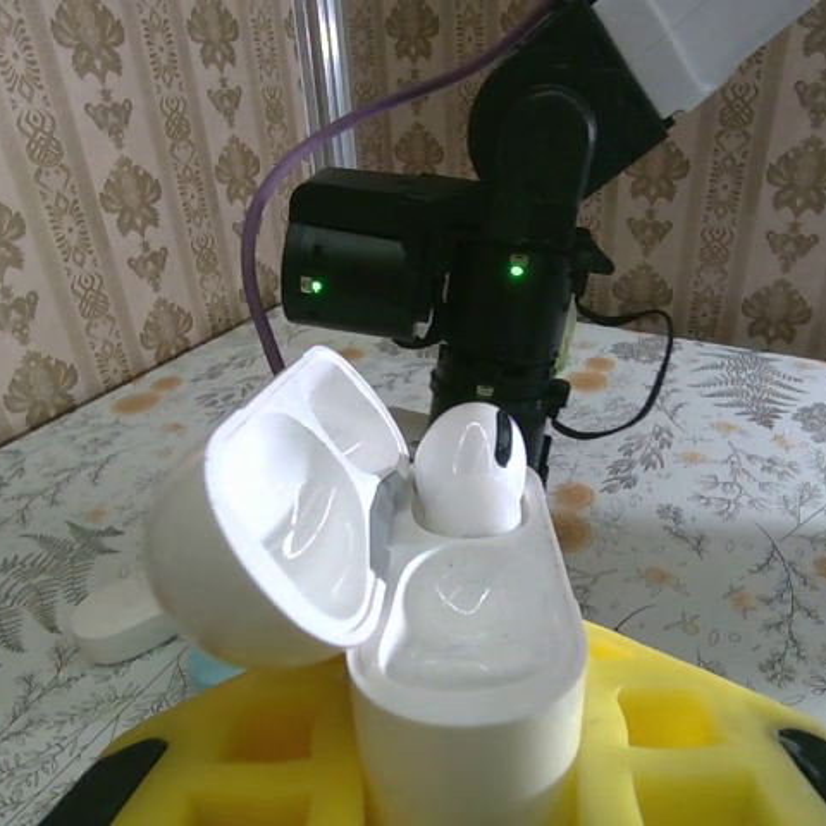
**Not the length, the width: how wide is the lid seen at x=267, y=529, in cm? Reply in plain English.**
I'd say 2.4 cm.

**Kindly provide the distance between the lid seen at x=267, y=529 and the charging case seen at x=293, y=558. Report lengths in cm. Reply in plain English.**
0.4 cm

